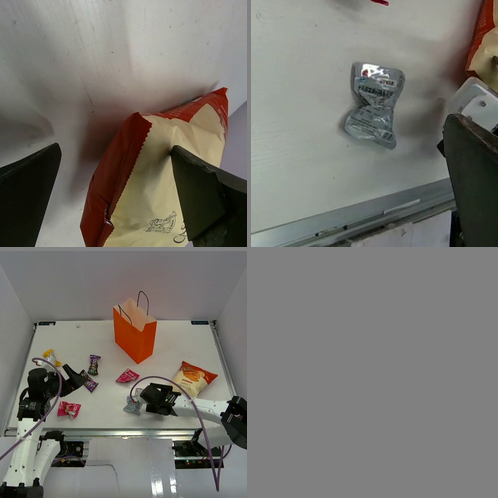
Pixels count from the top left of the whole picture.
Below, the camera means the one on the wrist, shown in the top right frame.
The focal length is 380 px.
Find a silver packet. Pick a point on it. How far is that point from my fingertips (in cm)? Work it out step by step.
Where the fingertips would meet: pixel (337, 120), depth ≈ 14.9 cm
Silver packet: pixel (376, 103), depth ≈ 43.1 cm
Ahead = object depth - fingertip depth = 43.1 - 14.9 = 28.2 cm
Right of the fingertips ≈ 3.3 cm
Down from the fingertips ≈ 1.3 cm
Straight-line distance = √(ahead² + right² + down²) = √(28.2² + 3.3² + 1.3²) = 28.4 cm
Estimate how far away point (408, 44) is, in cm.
49.6
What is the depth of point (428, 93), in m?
0.528
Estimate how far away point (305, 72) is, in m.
0.388
